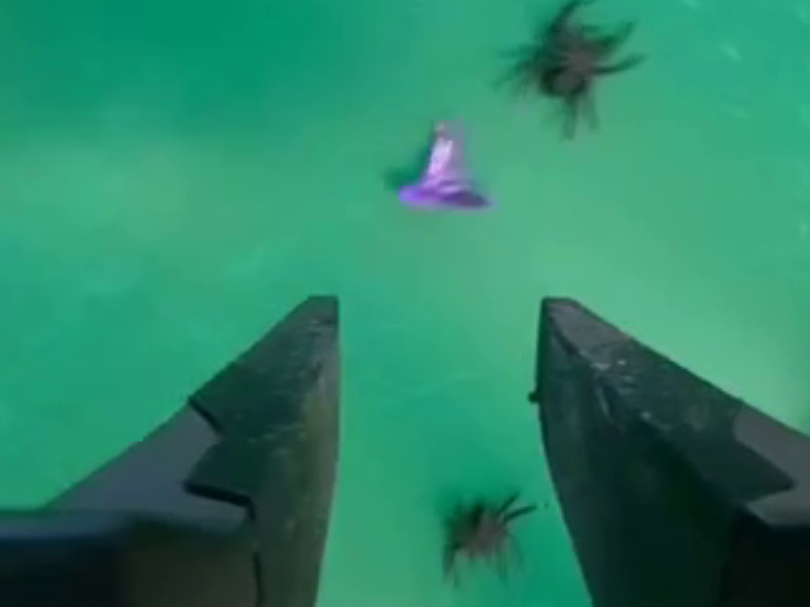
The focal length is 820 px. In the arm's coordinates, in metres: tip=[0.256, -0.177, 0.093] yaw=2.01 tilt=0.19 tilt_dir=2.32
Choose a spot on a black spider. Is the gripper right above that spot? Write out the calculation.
Black spider: pixel (568, 56)
Going straight down, the gripper lands at: (352, 163)
Offset right in the image ≈ 0.055 m
Offset up in the image ≈ 0.025 m
Image right, in the arm's axes = (cos(yaw), sin(yaw)) = (cos(2.01), sin(2.01)) = (-0.425, 0.905)
Image up, in the arm's axes = (-sin(yaw), cos(yaw)) = (-0.905, -0.425)
Move = offset right · image right + offset up · image up = 0.055 · (-0.425, 0.905) + 0.025 · (-0.905, -0.425) = (-0.046, 0.039) m
New position = tip + move = (0.256, -0.177) + (-0.046, 0.039) = (0.210, -0.138) m
Distance to move = √((-0.046)² + 0.039²) = 0.060 m
Lined up (within 0.02 m)? 0.060 ≥ 0.02, so no
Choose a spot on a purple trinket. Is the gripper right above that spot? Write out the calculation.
Purple trinket: pixel (437, 169)
Going straight down, the gripper lands at: (352, 163)
Offset right in the image ≈ 0.022 m
Offset up in the image ≈ -0.003 m
Image right, in the arm's axes = (cos(yaw), sin(yaw)) = (cos(2.01), sin(2.01)) = (-0.425, 0.905)
Image up, in the arm's axes = (-sin(yaw), cos(yaw)) = (-0.905, -0.425)
Move = offset right · image right + offset up · image up = 0.022 · (-0.425, 0.905) + (-0.003) · (-0.905, -0.425) = (-0.007, 0.021) m
New position = tip + move = (0.256, -0.177) + (-0.007, 0.021) = (0.249, -0.156) m
Distance to move = √((-0.007)² + 0.021²) = 0.022 m
Lined up (within 0.02 m)? 0.022 ≥ 0.02, so no
